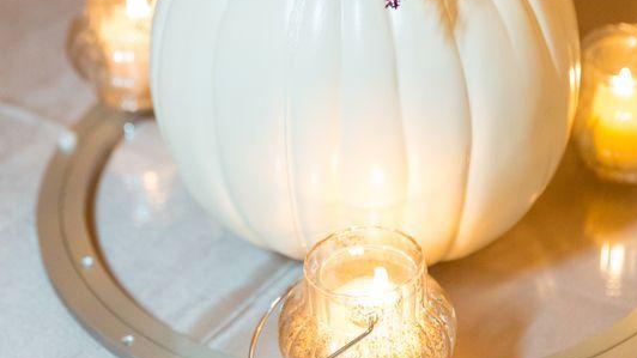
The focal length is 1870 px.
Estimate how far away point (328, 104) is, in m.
0.994
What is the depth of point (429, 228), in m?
1.030
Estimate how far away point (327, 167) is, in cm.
100.8
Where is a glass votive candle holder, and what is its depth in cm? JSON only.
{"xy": [365, 322], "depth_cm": 95.1}
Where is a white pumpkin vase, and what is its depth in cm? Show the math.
Location: (368, 88)
Endpoints: (156, 102), (576, 73)
Span in pixels = √((576 - 156)² + (102 - 73)²) = 421 px
True span ≈ 22.7 cm
Distance from the camera = focal length × true span / span in pixels = 1870 × 22.7 / 421 = 100.8 cm
